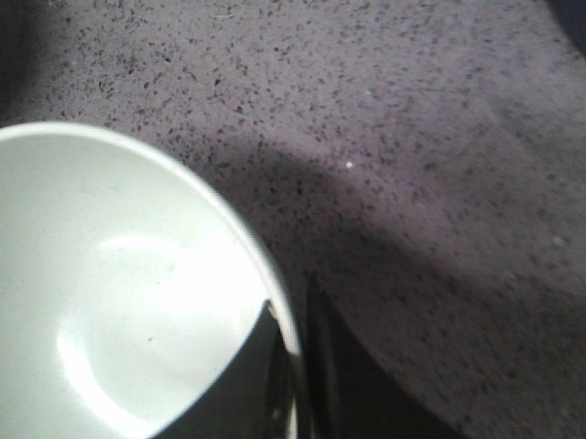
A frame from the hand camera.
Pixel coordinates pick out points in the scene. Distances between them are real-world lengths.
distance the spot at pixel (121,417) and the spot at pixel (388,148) The distance is about 13.4 cm.
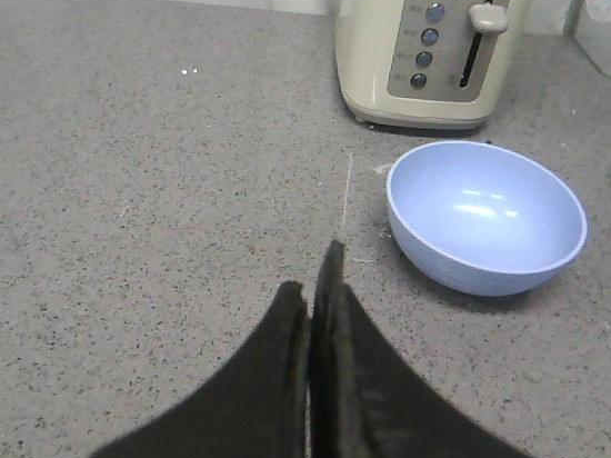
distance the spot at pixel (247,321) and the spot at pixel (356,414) The distance is about 29.2 cm.
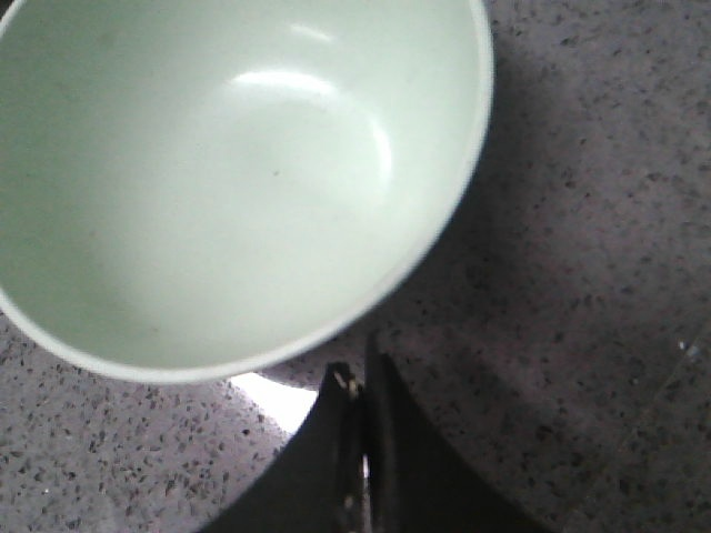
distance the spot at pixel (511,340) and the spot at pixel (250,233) The distance is about 8.3 cm.
